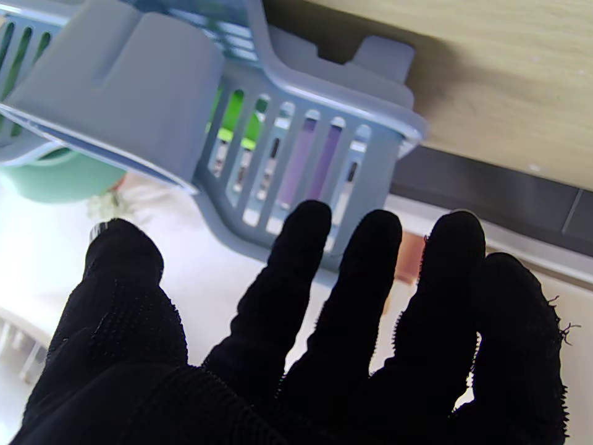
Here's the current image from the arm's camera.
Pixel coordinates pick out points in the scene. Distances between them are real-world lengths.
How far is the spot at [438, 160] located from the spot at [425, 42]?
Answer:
Around 0.369 m.
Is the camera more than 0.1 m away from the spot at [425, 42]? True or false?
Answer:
true
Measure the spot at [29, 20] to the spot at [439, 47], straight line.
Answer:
They're about 0.340 m apart.
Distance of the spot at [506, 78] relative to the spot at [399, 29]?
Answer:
It comes to 0.095 m.
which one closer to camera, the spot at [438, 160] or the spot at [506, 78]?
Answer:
Going with the spot at [506, 78].
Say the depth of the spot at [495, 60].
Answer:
Approximately 0.242 m.
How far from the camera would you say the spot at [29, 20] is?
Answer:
The camera is 0.290 m from the spot at [29, 20].
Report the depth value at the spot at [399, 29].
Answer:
It's about 0.245 m away.
